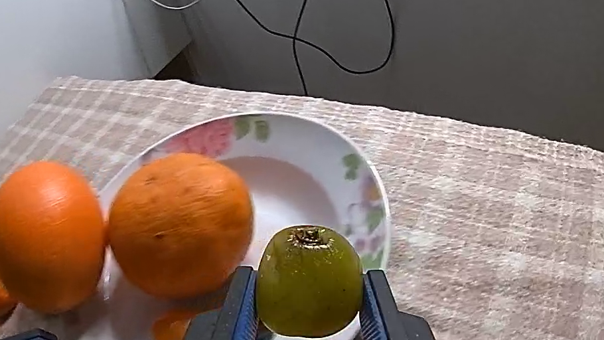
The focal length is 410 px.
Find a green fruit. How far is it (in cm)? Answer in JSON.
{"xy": [309, 281], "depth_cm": 10.7}
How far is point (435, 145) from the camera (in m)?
0.242
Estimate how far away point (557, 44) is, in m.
0.421
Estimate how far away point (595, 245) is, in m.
0.170
